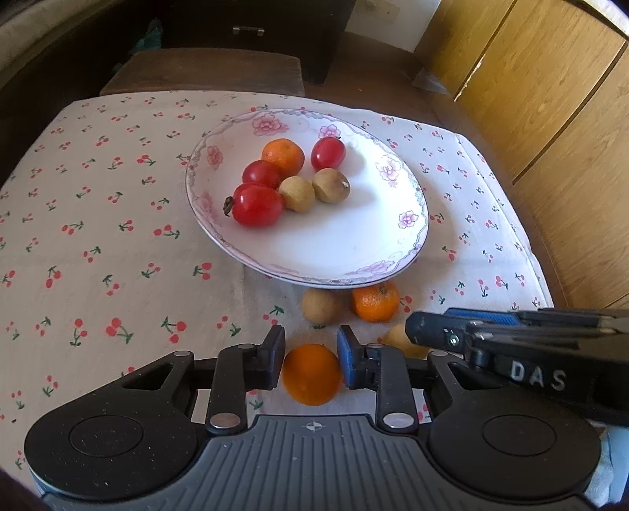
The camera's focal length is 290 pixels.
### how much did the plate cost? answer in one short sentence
i can't tell the plate's price from a photo.

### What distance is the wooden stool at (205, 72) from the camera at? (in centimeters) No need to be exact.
31 cm

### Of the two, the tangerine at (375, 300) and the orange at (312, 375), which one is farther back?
The tangerine

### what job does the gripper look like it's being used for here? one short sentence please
it looks like it's moving small round fruits between the table and a plate.

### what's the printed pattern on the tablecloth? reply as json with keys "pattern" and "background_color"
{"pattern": "small red cherries", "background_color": "white"}

